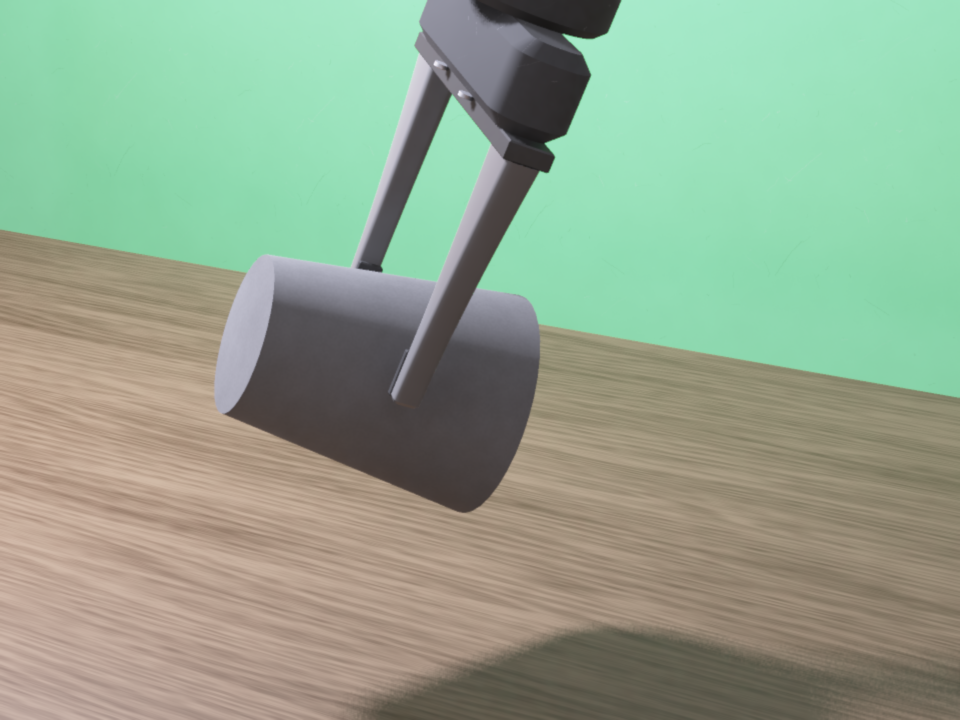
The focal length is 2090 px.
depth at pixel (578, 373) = 40in
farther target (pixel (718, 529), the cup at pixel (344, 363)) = pixel (718, 529)
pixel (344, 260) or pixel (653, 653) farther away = pixel (344, 260)
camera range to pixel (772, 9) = 44in
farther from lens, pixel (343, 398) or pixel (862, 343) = pixel (862, 343)
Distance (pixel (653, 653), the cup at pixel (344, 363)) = 6in
